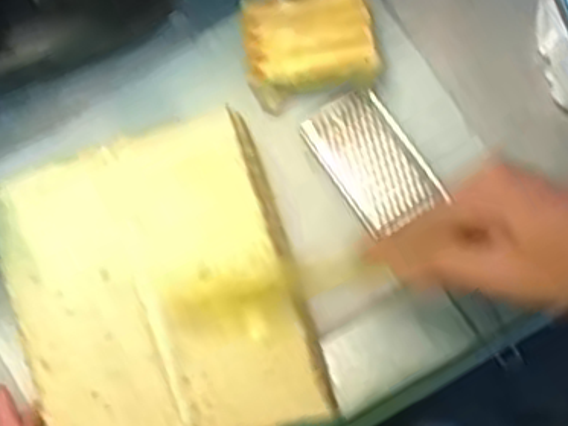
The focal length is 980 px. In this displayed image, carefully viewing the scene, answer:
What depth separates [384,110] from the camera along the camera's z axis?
598 mm

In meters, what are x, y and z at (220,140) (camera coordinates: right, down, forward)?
(-0.036, -0.041, 0.560)

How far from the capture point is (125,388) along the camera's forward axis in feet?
1.745

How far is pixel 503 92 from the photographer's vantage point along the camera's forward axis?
60.6 cm

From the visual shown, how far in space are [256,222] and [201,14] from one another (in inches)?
5.99

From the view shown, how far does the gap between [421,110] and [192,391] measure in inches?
8.53

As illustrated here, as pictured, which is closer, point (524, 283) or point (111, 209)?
point (524, 283)

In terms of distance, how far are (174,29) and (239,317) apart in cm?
19.3

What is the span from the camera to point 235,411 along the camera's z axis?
535mm

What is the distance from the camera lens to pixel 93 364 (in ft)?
1.758

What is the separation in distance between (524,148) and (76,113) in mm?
275

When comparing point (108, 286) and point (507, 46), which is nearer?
point (108, 286)

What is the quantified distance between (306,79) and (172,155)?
0.090m

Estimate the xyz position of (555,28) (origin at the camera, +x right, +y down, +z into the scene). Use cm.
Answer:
(16.7, -11.4, 60.3)

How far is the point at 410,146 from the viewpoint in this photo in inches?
23.40

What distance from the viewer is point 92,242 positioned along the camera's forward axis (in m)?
0.555

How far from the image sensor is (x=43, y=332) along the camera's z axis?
0.542 metres

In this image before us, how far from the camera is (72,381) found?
0.534 metres

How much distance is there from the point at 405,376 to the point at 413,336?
24 mm

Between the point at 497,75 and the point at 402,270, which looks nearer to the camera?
the point at 402,270

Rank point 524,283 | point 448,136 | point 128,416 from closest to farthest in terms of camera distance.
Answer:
1. point 524,283
2. point 128,416
3. point 448,136

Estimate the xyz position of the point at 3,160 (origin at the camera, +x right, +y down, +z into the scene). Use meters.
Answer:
(-0.168, -0.032, 0.602)

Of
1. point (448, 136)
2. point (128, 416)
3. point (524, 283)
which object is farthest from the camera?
point (448, 136)
